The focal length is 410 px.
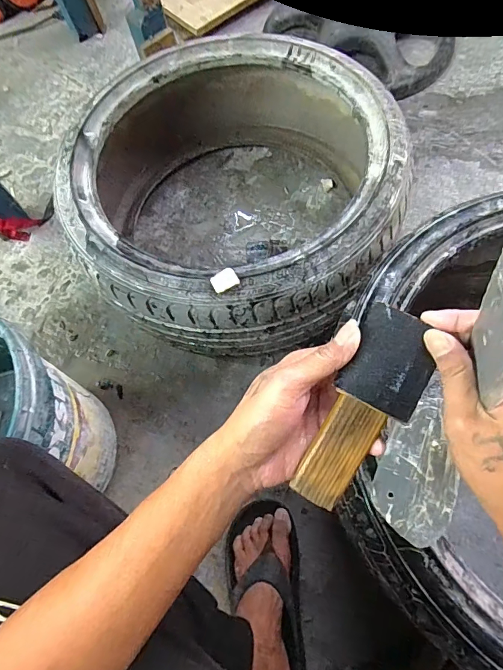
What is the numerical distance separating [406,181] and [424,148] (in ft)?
1.403

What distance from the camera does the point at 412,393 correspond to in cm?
28.5

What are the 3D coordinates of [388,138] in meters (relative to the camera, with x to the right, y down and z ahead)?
(0.216, -0.310, 0.646)

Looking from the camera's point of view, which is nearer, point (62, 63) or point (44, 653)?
point (44, 653)

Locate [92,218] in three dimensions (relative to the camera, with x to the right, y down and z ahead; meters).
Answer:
(-0.246, -0.181, 0.636)

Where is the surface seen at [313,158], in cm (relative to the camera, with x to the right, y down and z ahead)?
(14.3, -40.5, 94.2)

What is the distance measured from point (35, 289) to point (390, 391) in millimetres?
833

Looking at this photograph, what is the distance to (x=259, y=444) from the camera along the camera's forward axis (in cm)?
28.5

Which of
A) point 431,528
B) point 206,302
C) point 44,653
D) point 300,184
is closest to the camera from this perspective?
point 44,653

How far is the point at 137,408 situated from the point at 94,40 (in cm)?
111.5

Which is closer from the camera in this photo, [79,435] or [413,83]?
[79,435]

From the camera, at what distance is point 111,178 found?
86.1cm

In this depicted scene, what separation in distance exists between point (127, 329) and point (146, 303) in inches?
10.08

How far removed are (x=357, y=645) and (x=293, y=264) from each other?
53.2 centimetres

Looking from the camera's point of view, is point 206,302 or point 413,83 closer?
point 206,302

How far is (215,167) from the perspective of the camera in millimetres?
967

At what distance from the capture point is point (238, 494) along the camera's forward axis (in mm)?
300

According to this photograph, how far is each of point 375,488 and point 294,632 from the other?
0.946ft

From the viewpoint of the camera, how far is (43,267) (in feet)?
2.949

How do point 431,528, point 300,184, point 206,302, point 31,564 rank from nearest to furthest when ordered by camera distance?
point 31,564 → point 431,528 → point 206,302 → point 300,184

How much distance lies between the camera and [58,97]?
1111mm

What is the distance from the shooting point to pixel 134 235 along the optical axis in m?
0.889

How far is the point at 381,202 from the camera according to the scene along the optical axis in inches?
23.64
